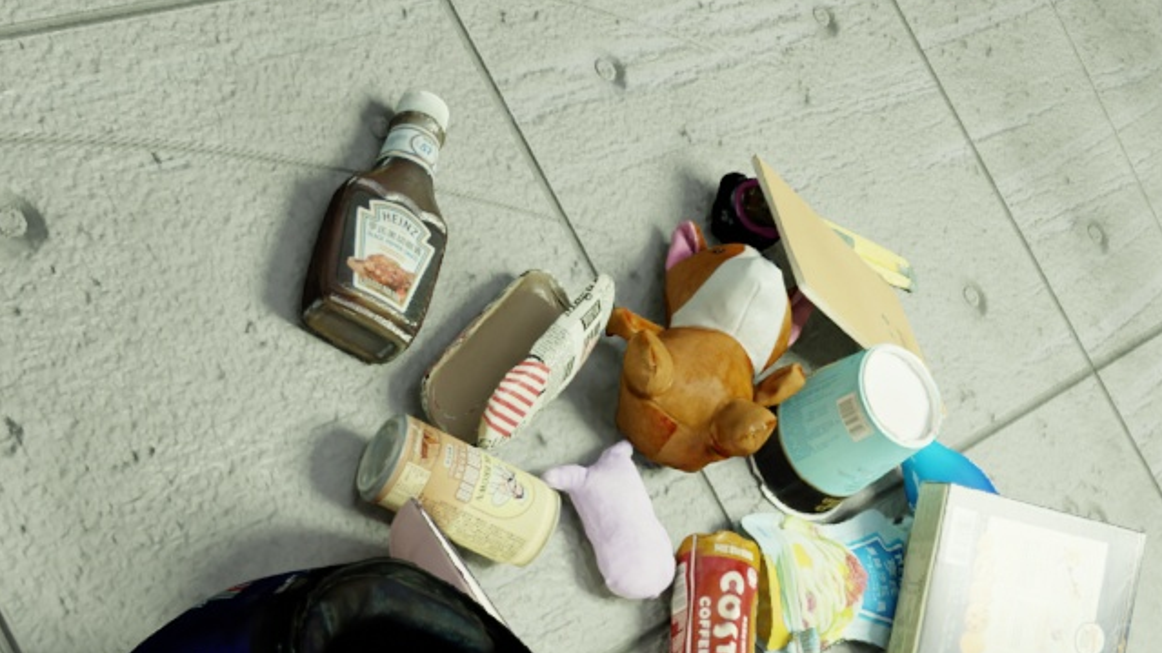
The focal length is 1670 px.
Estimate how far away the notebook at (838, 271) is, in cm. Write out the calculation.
Edges: (761, 157), (809, 358)
True size ~ 15.8 cm
Size in pixels = sqrt((809 - 761)**2 + (358 - 157)**2) = 207 px
Depth = focal length * true size / size in pixels = 1670 * 15.8 / 207 = 127.5 cm
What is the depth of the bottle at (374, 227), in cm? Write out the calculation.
Edges: (426, 90), (348, 354)
True size ~ 17.8 cm
Size in pixels = sqrt((426 - 348)**2 + (354 - 90)**2) = 275 px
Depth = focal length * true size / size in pixels = 1670 * 17.8 / 275 = 108.1 cm
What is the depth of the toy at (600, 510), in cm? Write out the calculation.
Edges: (588, 464), (647, 600)
True size ~ 9.8 cm
Size in pixels = sqrt((647 - 588)**2 + (600 - 464)**2) = 148 px
Depth = focal length * true size / size in pixels = 1670 * 9.8 / 148 = 110.6 cm
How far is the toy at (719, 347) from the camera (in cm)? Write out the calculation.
Edges: (686, 221), (686, 472)
True size ~ 17.6 cm
Size in pixels = 472 - 221 = 251 px
Depth = focal length * true size / size in pixels = 1670 * 17.6 / 251 = 117.1 cm
